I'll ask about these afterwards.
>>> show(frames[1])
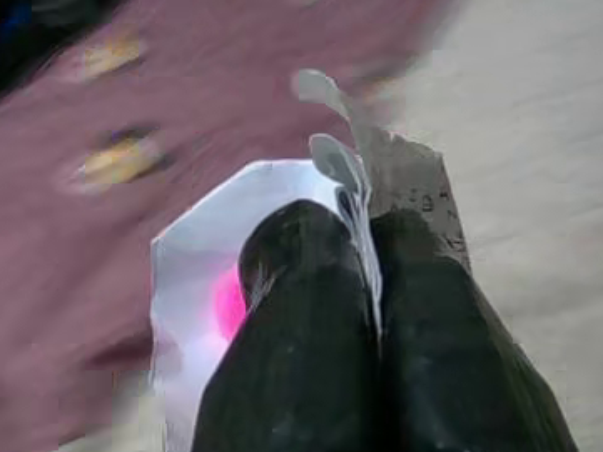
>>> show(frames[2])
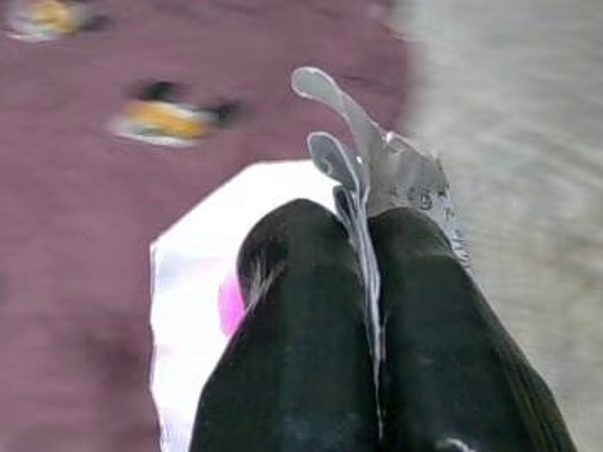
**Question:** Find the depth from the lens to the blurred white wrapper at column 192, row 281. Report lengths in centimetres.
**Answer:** About 12.3cm from the camera.

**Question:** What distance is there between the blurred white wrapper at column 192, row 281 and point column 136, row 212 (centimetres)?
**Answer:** Close to 51.1cm.

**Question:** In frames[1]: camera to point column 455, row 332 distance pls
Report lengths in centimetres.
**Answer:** I'd estimate 6.5cm.

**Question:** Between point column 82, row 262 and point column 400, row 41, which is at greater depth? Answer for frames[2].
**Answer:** I'd go with point column 400, row 41.

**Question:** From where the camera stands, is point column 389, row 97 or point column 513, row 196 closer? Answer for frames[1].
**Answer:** Point column 513, row 196 is in front.

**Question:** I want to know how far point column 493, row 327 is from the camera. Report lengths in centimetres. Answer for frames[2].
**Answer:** Its depth is about 6.8cm.

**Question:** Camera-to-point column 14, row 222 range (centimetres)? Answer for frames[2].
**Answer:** Depth: 62.2cm.

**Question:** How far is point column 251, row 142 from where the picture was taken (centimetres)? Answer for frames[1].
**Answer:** It's about 77.3cm away.

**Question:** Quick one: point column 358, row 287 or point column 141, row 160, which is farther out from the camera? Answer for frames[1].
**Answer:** The farther one is point column 141, row 160.

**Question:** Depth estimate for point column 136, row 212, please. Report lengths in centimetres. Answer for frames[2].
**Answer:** I'd say 61.7cm.

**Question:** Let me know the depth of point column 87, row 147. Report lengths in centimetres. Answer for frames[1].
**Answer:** Estimated at 86.1cm.

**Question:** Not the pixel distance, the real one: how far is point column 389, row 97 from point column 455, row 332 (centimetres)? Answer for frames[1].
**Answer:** Roughly 76.9cm in a straight line.

